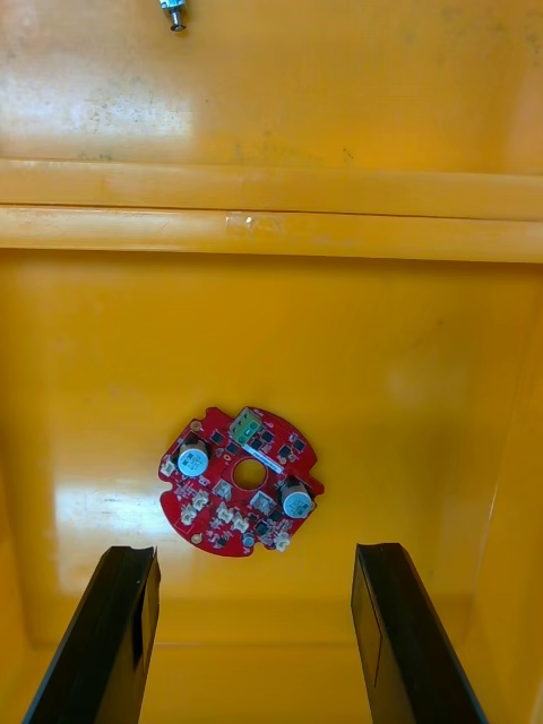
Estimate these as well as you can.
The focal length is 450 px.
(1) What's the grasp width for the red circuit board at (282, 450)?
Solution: Around 89 millimetres
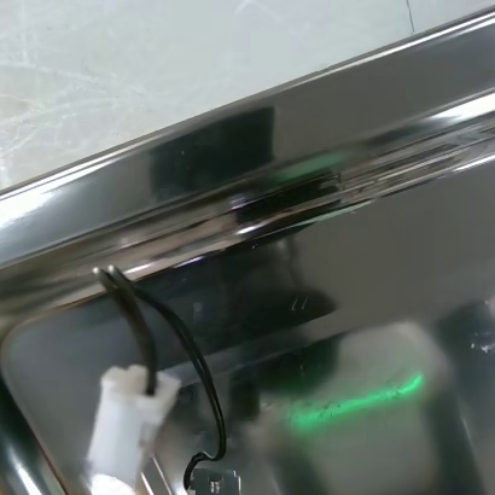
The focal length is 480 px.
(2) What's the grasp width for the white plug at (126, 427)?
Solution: Around 17 millimetres
